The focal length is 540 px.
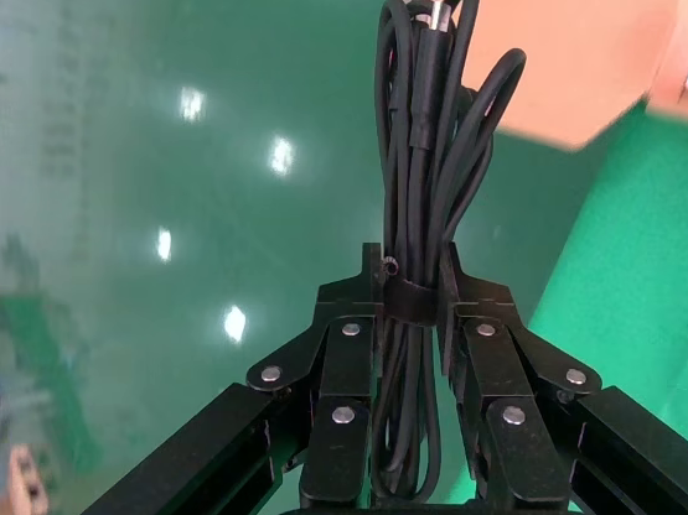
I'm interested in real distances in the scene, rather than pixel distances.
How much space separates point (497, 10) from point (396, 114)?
351 mm

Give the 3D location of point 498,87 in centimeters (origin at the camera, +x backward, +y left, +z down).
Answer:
(-14.7, -4.3, -4.8)

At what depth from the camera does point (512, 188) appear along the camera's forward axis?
0.448 metres

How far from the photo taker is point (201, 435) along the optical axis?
0.094 meters

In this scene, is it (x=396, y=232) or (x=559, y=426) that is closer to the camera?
(x=559, y=426)

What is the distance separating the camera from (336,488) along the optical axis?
0.264 feet

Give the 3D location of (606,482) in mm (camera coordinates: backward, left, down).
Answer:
(-95, -48, 41)

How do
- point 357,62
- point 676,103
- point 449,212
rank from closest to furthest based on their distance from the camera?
1. point 449,212
2. point 676,103
3. point 357,62

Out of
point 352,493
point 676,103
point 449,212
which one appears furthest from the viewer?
point 676,103

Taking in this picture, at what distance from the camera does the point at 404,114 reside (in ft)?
0.494

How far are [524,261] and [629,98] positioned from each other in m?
0.148

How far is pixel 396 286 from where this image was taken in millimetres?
158

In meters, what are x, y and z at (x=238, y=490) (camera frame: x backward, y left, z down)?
(-0.096, 0.018, 0.041)

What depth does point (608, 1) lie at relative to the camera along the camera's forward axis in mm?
377

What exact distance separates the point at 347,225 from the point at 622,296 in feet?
0.989

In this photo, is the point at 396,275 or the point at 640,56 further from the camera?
the point at 640,56

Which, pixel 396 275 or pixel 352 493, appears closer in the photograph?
pixel 352 493

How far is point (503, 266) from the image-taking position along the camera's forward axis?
456 mm

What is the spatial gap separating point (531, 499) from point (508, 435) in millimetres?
13

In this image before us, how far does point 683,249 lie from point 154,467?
383mm

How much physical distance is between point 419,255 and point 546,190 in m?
0.310

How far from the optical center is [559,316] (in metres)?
0.419

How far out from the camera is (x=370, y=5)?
0.556 m
